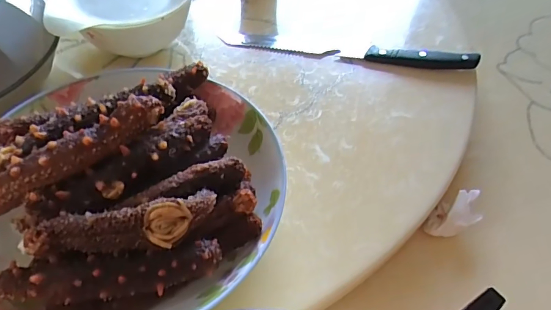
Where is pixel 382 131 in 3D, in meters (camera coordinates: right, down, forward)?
(0.087, -0.019, 0.332)

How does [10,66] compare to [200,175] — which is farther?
[10,66]

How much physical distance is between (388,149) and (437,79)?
0.10 metres

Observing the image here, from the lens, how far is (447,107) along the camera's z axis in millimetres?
350

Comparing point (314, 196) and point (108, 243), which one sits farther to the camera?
point (314, 196)

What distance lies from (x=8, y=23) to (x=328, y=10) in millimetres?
391

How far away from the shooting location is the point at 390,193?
294mm

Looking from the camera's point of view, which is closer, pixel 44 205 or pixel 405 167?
pixel 44 205

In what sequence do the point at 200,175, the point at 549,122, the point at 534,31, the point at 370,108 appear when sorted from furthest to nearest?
the point at 534,31, the point at 549,122, the point at 370,108, the point at 200,175

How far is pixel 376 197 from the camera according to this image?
292mm

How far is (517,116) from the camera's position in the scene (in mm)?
399

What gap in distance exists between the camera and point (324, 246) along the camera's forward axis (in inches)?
10.54

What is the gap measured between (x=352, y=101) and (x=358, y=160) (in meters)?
0.06

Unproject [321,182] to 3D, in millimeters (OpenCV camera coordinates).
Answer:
(34, 20, 299)

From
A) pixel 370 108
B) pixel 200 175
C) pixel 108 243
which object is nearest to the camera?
pixel 108 243

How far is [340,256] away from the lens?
263mm

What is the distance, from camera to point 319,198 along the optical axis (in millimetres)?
291

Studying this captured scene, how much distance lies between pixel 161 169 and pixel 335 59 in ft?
0.72

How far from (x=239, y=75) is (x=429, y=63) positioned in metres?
0.17

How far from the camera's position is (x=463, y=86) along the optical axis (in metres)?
0.37

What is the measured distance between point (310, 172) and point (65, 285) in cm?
17.3

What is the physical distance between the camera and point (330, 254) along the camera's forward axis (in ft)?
0.87

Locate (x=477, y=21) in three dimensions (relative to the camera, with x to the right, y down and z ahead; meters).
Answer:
(0.242, -0.160, 0.491)
